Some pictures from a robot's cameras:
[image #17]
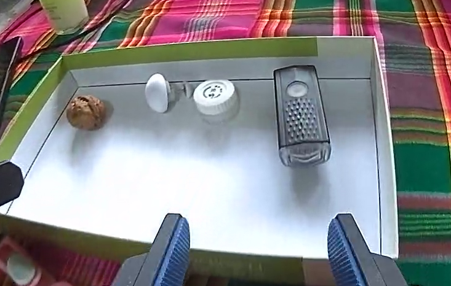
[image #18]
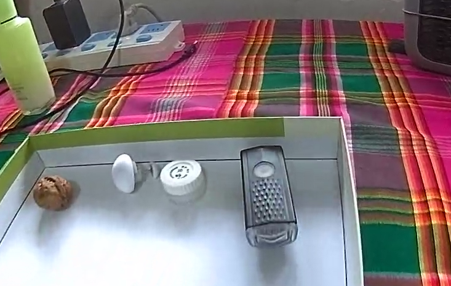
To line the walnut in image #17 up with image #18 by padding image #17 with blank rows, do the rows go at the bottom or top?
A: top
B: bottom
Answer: A
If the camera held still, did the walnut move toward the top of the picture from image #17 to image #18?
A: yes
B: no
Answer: B
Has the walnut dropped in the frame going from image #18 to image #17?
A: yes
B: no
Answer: B
